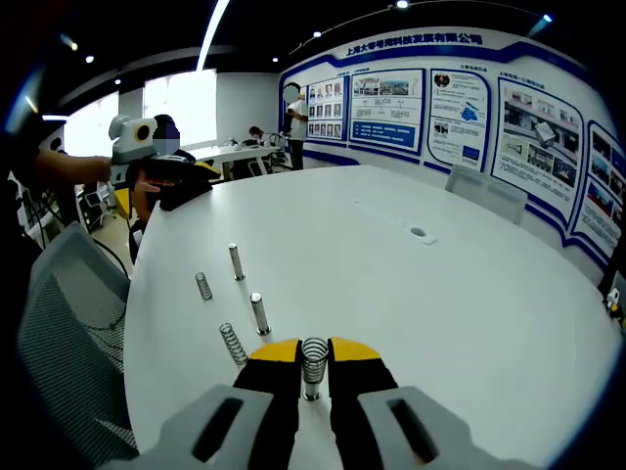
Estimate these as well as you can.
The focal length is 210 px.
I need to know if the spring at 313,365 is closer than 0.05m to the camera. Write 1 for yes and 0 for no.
0
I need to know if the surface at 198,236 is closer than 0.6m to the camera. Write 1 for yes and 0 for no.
1
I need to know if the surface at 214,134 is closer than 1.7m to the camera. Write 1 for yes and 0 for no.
0
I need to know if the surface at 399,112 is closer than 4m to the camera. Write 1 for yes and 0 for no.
1
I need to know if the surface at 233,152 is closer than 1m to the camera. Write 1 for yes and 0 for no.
0
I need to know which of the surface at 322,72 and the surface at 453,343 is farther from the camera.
the surface at 322,72
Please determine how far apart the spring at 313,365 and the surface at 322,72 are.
~3.93m
